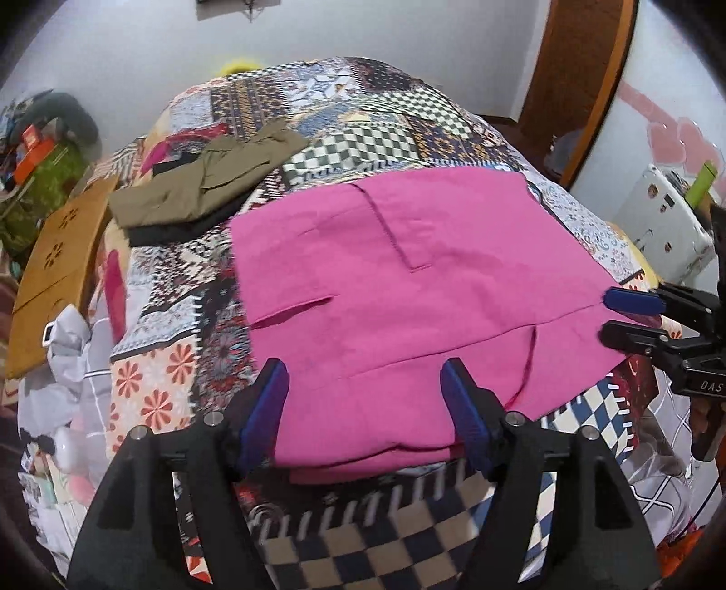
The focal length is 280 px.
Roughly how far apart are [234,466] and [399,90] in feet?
2.39

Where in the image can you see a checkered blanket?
[371,536]

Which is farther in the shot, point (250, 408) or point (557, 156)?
point (557, 156)

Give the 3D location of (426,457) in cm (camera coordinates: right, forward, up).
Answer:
(2.5, 9.5, -6.5)

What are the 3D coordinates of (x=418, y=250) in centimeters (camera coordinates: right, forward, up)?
(3.2, 16.4, 2.5)

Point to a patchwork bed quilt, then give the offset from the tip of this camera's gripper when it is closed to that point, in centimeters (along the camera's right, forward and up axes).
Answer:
[354, 114], offset (-1.6, 24.4, 31.5)

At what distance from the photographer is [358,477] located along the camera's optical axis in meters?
0.09

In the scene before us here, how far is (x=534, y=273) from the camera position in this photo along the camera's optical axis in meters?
0.16

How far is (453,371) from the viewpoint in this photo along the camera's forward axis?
0.10 m

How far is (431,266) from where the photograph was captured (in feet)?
0.52

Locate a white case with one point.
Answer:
[666, 232]

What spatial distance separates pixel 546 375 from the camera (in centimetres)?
11.3

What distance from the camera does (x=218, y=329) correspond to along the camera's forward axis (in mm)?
180

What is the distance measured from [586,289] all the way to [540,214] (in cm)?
12.5

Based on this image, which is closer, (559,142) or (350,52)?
(350,52)

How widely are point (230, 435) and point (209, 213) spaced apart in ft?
1.18

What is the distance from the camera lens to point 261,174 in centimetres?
34.0

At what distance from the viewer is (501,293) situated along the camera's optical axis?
0.477 feet

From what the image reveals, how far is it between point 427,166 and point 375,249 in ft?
0.82

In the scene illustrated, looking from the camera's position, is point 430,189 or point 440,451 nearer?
point 440,451

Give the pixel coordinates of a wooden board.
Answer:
[59, 263]
